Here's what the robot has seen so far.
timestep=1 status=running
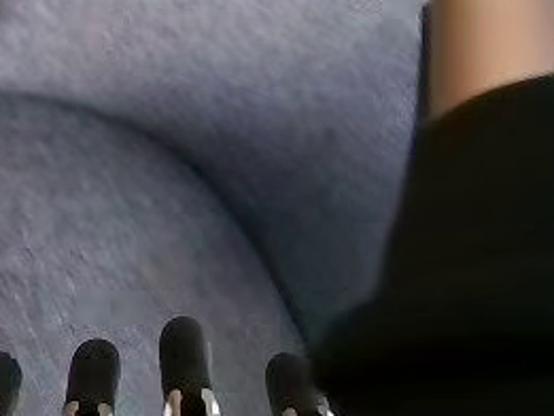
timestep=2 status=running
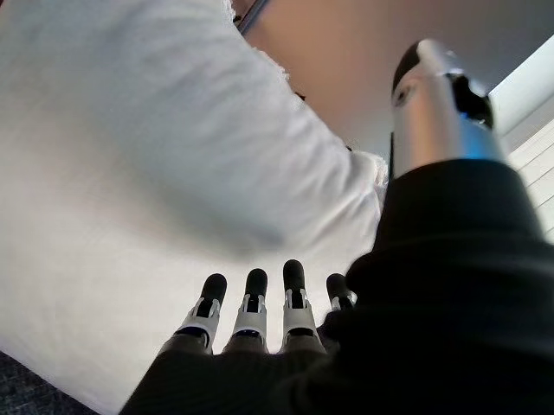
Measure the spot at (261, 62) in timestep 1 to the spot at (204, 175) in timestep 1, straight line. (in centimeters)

16.2 centimeters

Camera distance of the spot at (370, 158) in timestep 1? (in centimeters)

80.3 centimeters

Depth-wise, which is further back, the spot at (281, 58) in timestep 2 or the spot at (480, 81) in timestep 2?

The spot at (281, 58) in timestep 2

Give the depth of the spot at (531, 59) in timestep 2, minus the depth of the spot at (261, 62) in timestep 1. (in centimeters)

-24.5 centimeters

